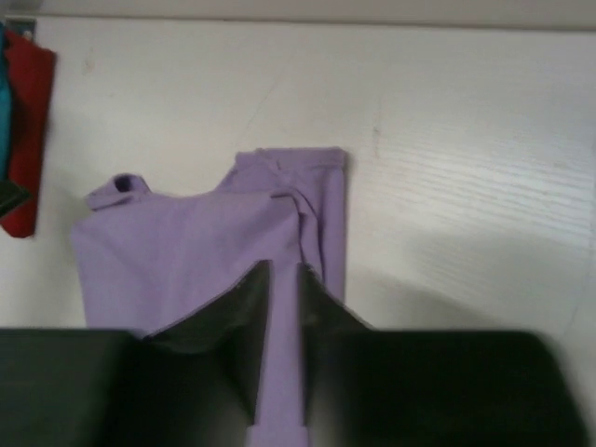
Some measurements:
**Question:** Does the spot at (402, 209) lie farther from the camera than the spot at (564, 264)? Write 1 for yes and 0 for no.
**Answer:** 1

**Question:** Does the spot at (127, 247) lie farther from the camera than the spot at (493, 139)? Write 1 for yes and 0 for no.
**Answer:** 1

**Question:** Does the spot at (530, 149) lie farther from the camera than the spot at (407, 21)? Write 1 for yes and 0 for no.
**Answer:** 0

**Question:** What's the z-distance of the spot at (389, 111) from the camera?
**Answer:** Close to 8.9in.

